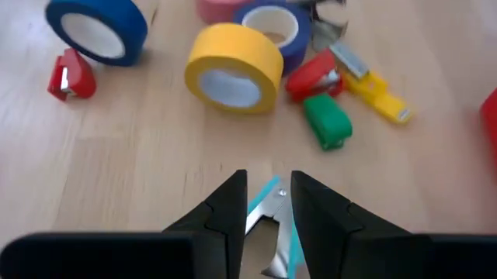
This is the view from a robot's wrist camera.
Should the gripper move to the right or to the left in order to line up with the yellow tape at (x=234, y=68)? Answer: Left
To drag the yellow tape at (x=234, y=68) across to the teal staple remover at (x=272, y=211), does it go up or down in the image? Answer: Down
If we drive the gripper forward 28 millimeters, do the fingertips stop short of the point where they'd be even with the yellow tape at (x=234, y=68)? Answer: Yes
